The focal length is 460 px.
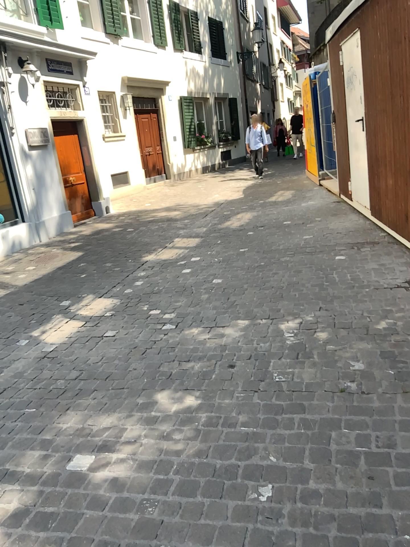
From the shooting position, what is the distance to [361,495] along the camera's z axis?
1.67 m

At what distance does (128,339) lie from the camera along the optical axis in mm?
3379

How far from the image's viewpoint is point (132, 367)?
2938 millimetres

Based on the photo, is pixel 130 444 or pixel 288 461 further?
pixel 130 444

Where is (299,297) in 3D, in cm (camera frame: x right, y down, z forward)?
(74, 20, 365)

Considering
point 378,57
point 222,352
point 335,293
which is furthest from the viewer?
point 378,57

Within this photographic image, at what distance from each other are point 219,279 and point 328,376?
81.3 inches

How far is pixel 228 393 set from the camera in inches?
97.0

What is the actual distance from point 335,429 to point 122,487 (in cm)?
95

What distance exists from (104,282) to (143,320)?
4.47 ft

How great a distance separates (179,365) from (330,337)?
0.97 m

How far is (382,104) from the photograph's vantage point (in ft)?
13.9

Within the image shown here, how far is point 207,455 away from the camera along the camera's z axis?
201 centimetres

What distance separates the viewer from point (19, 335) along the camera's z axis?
12.3 ft

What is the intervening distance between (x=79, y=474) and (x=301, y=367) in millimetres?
1289

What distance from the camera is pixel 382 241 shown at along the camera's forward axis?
481cm

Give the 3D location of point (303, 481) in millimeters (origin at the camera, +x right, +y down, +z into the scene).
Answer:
(377, 807, 1771)

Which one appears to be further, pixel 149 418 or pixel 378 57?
pixel 378 57

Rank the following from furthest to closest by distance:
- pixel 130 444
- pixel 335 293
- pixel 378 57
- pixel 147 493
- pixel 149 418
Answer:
pixel 378 57
pixel 335 293
pixel 149 418
pixel 130 444
pixel 147 493

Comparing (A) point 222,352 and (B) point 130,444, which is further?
(A) point 222,352

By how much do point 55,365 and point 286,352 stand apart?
1.57 m

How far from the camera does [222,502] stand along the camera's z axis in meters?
1.73

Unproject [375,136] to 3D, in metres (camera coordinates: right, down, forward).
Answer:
(1.71, -1.35, 4.59)
